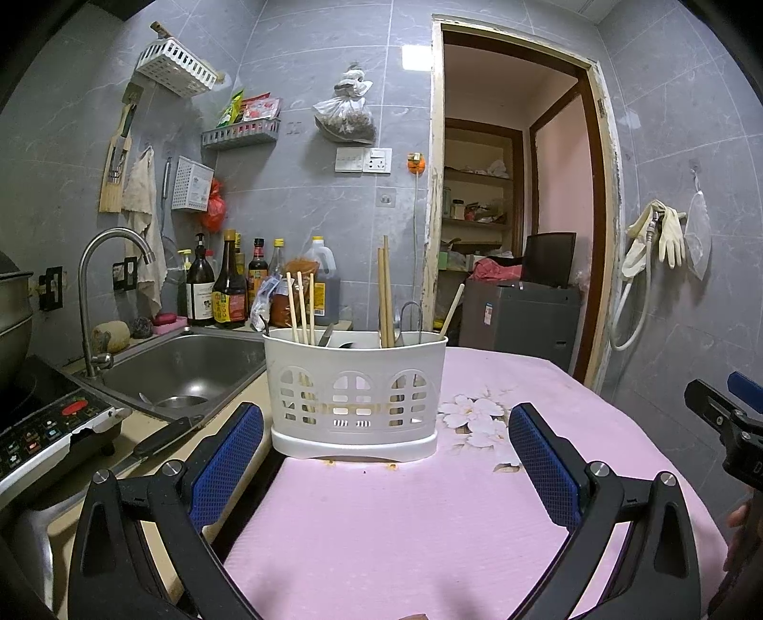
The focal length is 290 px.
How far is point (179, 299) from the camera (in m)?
0.734
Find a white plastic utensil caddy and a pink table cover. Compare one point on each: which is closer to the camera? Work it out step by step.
White plastic utensil caddy: at (369, 401), depth: about 27.2 cm
Pink table cover: at (448, 534), depth: about 18.6 cm
Depths: 18.6 < 27.2
Answer: pink table cover
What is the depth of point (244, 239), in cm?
87.8
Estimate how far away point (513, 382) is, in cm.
50.2
